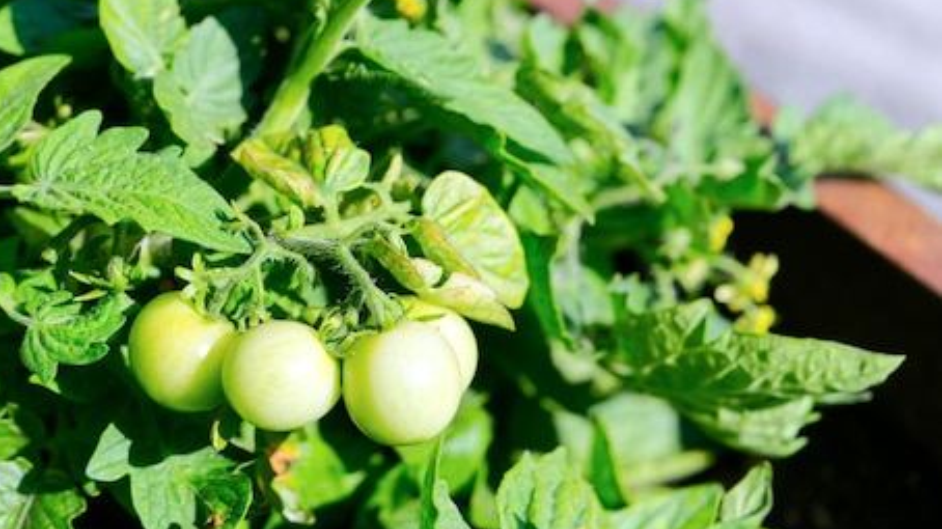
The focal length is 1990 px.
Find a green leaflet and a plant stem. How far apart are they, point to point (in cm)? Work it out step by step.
Green leaflet: pixel (741, 374), depth: about 49.8 cm
Plant stem: pixel (343, 17), depth: about 45.8 cm
Difference across the image: about 13.1 cm
Depth difference = 49.8 - 45.8 = 4.0 cm
Straight-line distance = sqrt(difference across the image^2 + depth difference^2) = sqrt(13.1^2 + 4.0^2) = 13.7 cm
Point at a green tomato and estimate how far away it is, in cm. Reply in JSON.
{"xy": [179, 353], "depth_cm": 41.2}
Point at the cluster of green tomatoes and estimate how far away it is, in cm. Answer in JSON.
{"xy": [306, 370], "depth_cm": 40.2}
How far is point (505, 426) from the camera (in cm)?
57.6
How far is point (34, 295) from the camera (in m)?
0.432
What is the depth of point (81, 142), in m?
0.431
